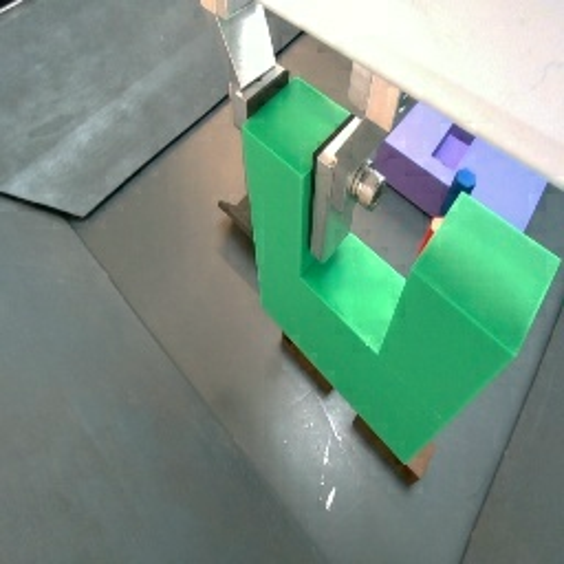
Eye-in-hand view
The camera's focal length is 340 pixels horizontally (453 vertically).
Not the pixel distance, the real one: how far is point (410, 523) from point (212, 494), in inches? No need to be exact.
8 inches
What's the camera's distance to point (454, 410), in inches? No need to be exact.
5 inches
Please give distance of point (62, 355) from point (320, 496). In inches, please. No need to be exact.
11 inches
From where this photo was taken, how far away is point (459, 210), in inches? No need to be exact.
4 inches
